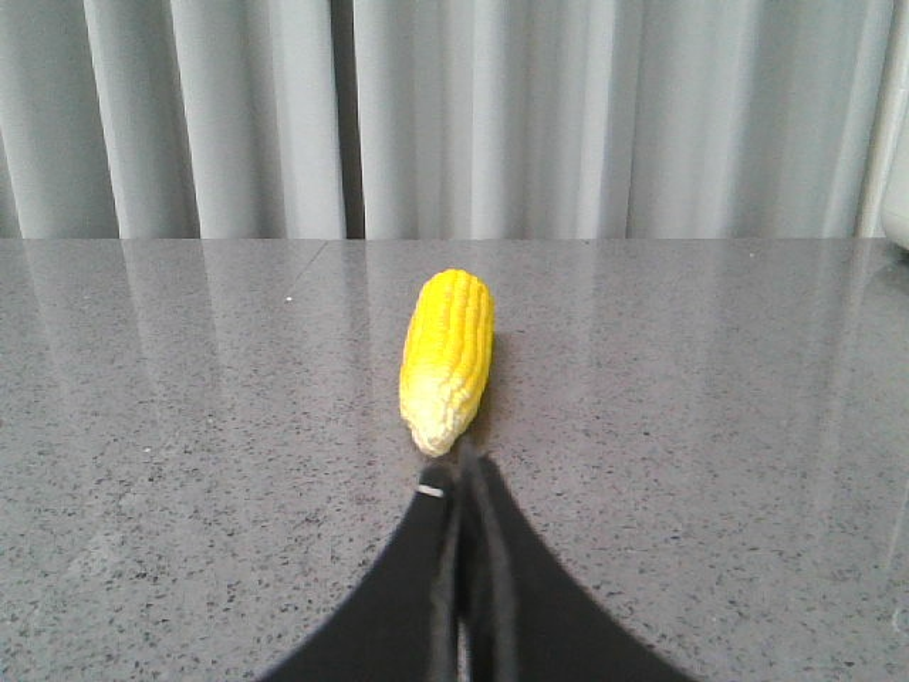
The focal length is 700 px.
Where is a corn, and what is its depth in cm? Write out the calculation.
Position in the image: (448, 357)
Endpoints: (402, 356), (490, 370)
Size in the image = sqrt((490 - 402)^2 + (370 - 356)^2) = 89 px
Actual size ≈ 4.6 cm
Depth = focal length * actual size / size in the image = 700 * 4.6 / 89 = 36.2 cm
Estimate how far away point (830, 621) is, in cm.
23.2
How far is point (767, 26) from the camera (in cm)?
66.8
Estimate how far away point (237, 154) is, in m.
0.738
